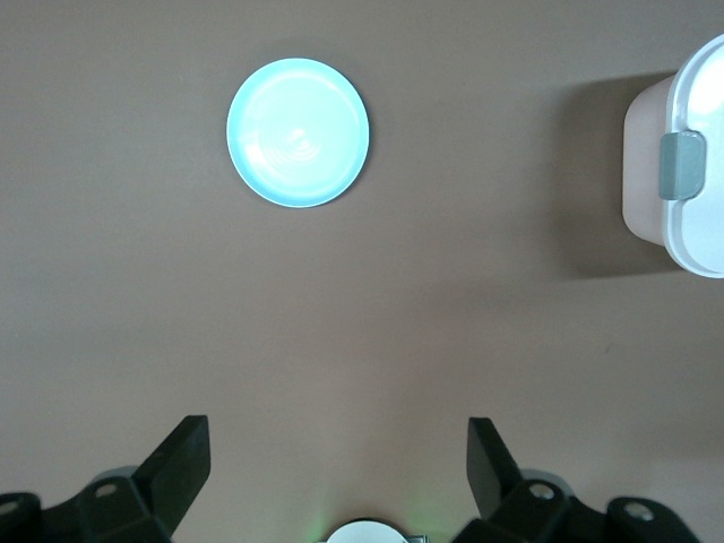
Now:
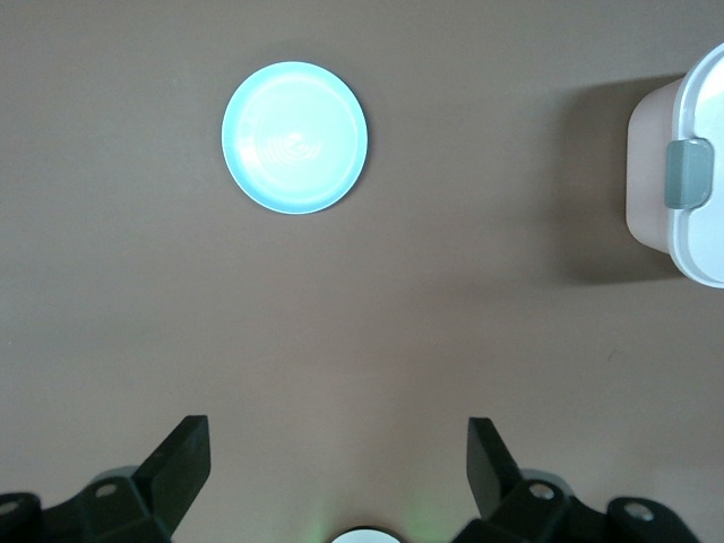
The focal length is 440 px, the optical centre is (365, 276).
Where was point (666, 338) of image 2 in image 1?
[663, 331]
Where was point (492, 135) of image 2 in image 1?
[491, 130]
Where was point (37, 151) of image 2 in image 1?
[46, 145]
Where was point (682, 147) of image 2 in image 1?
[676, 140]
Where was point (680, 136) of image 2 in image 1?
[673, 129]
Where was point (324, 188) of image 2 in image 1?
[326, 182]
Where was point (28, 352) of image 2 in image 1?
[34, 344]
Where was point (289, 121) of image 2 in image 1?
[292, 116]
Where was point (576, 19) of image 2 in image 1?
[573, 18]
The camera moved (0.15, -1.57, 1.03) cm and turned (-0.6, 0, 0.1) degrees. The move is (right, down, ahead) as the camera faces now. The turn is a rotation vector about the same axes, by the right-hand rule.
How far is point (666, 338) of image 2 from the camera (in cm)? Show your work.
Match in image 1: (663, 331)
Lens distortion: small
Corrected for the turn = (663, 331) rotated by (0.6, 0, -0.1) degrees = (663, 326)
Disparity in y = 326 - 338 = -12 px
Pixels from centre = 326 - 276 = 50 px
Depth = (focal length * move down - pixels from centre * move ahead) / disparity = (440 * (-1.57) - 50 * 1.03) / (-12) = (-690.8 - 51.5) / (-12) = -742.3 / (-12) = 61.9 cm
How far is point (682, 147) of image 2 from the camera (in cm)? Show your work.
Match in image 1: (676, 140)
Lens distortion: small
Corrected for the turn = (676, 140) rotated by (0.6, 0, -0.1) degrees = (677, 134)
Disparity in y = 134 - 147 = -13 px
Pixels from centre = 134 - 276 = -142 px
Depth = (focal length * move down - pixels from centre * move ahead) / disparity = (440 * (-1.57) - (-142) * 1.03) / (-13) = (-690.8 - (-146.26)) / (-13) = -544.54 / (-13) = 41.9 cm
